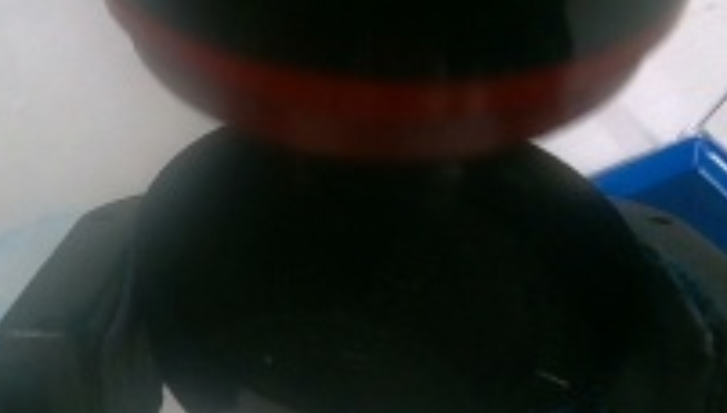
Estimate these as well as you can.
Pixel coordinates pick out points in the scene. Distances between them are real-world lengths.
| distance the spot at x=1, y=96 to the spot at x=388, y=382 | 0.19 m |
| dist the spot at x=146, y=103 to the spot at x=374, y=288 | 0.16 m |
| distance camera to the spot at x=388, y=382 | 0.08 m |
